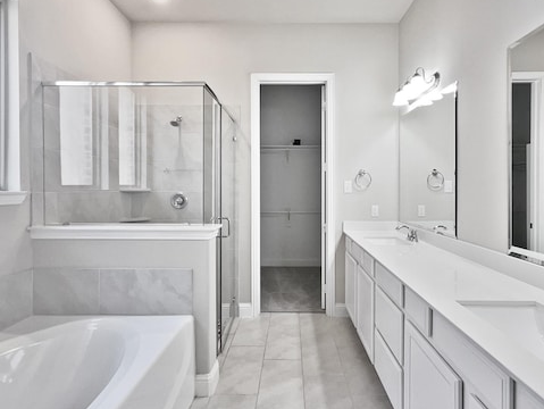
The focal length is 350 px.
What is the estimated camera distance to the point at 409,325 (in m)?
1.50

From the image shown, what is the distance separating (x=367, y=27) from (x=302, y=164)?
2.44 m

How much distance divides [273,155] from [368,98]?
7.72 ft

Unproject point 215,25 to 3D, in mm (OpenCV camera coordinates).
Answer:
(-528, -1691, 3307)

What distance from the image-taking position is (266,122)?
211 inches

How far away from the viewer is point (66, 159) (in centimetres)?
227

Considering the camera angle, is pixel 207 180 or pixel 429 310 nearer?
pixel 429 310

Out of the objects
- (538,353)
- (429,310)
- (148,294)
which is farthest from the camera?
(148,294)

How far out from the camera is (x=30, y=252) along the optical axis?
2102 mm

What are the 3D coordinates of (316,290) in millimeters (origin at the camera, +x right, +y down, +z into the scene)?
(547, 1038, 4198)

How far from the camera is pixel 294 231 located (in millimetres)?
5530

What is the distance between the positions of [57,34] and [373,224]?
112 inches

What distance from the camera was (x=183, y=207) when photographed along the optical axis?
2.30 metres

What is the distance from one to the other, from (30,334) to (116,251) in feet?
1.84

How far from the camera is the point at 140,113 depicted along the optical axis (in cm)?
238

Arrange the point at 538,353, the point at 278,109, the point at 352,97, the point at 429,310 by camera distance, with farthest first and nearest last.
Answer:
the point at 278,109, the point at 352,97, the point at 429,310, the point at 538,353

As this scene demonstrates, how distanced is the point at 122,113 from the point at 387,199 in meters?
2.37

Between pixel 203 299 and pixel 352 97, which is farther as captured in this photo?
pixel 352 97

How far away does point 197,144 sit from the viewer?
238 centimetres

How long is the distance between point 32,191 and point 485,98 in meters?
2.63

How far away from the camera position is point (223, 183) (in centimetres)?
289

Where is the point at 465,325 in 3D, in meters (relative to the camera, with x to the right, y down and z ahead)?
(0.58, 0.36, 1.01)

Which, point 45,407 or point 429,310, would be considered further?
point 45,407
